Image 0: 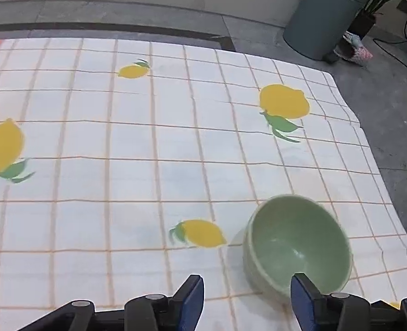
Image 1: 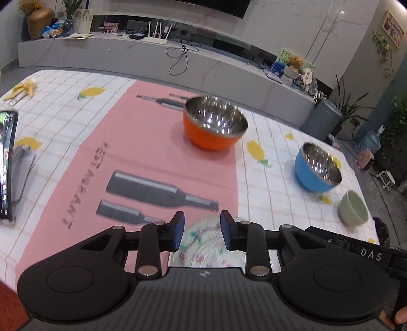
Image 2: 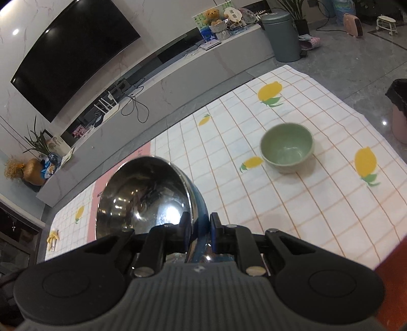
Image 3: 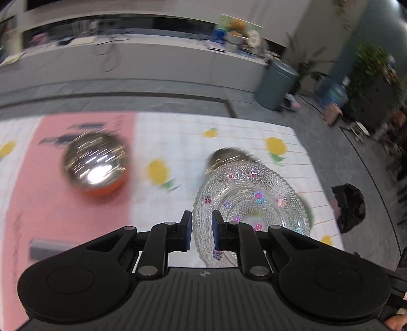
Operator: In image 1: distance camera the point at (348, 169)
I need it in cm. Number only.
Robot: 55
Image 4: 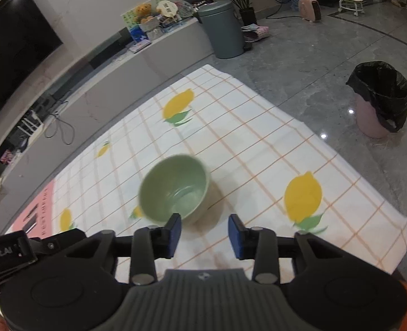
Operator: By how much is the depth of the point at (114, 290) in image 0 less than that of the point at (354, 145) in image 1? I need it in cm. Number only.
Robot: 167
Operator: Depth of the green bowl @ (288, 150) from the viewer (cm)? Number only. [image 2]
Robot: 33
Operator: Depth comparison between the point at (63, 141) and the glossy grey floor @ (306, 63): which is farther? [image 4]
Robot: point at (63, 141)
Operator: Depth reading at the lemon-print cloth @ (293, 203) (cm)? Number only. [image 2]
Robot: 28
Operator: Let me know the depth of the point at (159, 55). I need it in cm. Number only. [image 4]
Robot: 126
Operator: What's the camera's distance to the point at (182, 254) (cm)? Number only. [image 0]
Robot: 28
